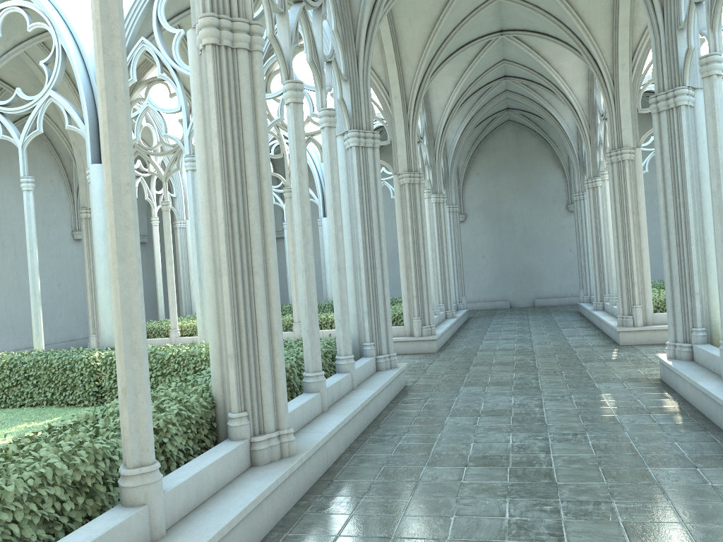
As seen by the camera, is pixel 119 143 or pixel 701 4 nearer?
pixel 119 143

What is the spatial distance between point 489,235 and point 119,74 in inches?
927

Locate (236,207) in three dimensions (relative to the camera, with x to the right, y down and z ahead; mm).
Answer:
(-1032, -523, 5184)

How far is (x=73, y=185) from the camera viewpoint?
2165cm

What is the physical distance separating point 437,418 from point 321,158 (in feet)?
28.4

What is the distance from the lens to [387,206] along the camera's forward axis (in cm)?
2738

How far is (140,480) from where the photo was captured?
3.72 meters

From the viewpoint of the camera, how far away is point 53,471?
12.0 feet

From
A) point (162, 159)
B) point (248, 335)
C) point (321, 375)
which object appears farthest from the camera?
point (162, 159)

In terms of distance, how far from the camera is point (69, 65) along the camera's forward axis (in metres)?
14.9

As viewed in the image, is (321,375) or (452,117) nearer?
(321,375)

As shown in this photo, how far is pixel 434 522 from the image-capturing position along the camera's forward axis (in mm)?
4591

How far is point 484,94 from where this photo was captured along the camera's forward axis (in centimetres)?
2053

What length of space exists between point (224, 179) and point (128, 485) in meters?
2.48

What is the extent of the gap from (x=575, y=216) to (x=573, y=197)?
2.42 ft

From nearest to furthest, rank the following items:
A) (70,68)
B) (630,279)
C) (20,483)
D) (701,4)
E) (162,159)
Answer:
(20,483), (701,4), (630,279), (70,68), (162,159)

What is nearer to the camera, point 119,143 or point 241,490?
point 119,143

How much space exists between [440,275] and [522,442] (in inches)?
480

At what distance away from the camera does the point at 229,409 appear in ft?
17.0

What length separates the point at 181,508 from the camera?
160 inches

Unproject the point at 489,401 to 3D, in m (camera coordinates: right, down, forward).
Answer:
(1.75, 1.78, 8.55)

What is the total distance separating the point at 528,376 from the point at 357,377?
10.7ft

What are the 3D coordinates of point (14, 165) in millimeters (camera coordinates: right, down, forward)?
(-10761, -3273, 19415)
